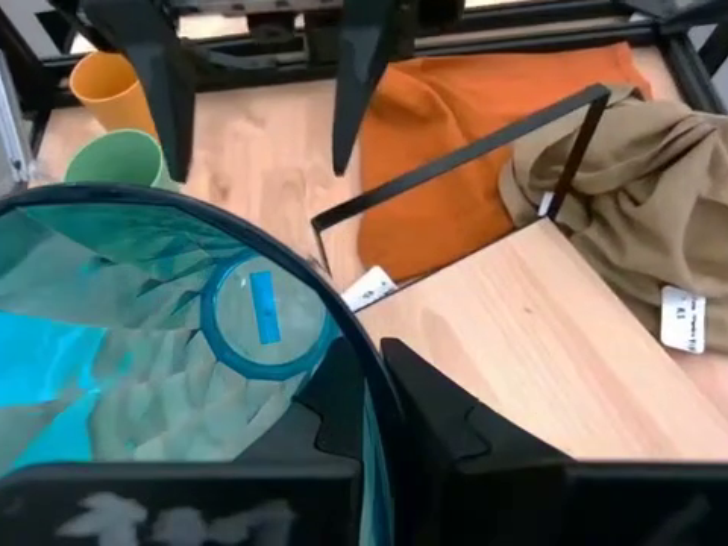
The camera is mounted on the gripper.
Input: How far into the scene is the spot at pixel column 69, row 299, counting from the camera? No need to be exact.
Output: Its depth is about 13 cm.
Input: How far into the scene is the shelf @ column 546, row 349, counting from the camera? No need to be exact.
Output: Its depth is about 38 cm.
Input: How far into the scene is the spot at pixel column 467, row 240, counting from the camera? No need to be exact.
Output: Its depth is about 46 cm.
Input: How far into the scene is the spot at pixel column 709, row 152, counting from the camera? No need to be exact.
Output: Its depth is about 36 cm.
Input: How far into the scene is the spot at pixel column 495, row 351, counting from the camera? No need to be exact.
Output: Its depth is about 38 cm.
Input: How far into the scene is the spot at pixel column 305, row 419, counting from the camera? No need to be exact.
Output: Its depth is about 7 cm.
